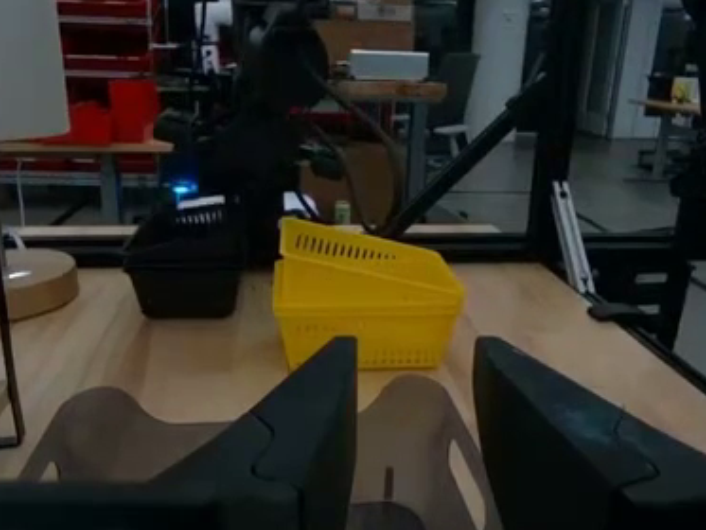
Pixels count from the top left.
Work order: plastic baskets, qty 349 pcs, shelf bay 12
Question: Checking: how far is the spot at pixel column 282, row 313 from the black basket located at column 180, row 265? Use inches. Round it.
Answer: roughly 6 inches

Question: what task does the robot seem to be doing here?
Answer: It looks like it's handling or stacking plastic baskets on a workbench.

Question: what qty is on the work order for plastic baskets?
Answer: The work order lists 349 pcs.

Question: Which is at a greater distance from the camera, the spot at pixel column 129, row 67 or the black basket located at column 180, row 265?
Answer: the spot at pixel column 129, row 67

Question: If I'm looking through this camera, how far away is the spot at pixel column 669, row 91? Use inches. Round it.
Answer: roughly 176 inches

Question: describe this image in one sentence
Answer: Two dark gripper fingers point across a light wooden work surface toward nested yellow plastic baskets and a black one, with a cluttered workshop behind.

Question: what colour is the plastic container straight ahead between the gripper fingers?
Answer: Yellow

